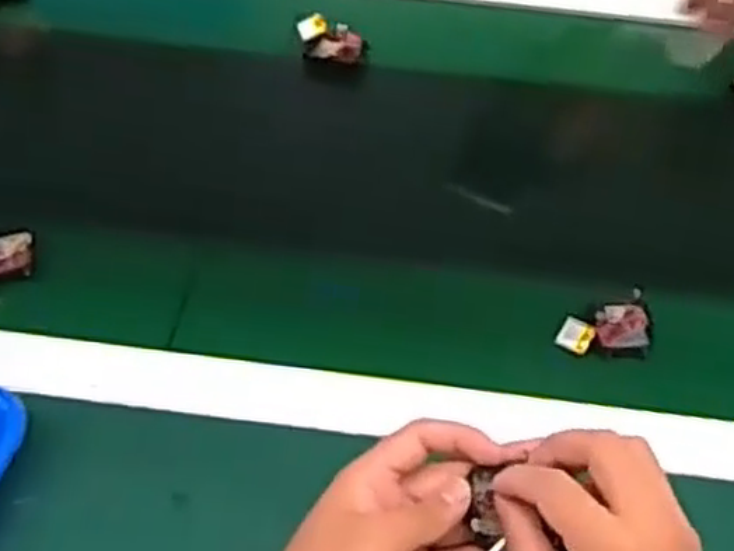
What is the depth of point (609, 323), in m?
0.607
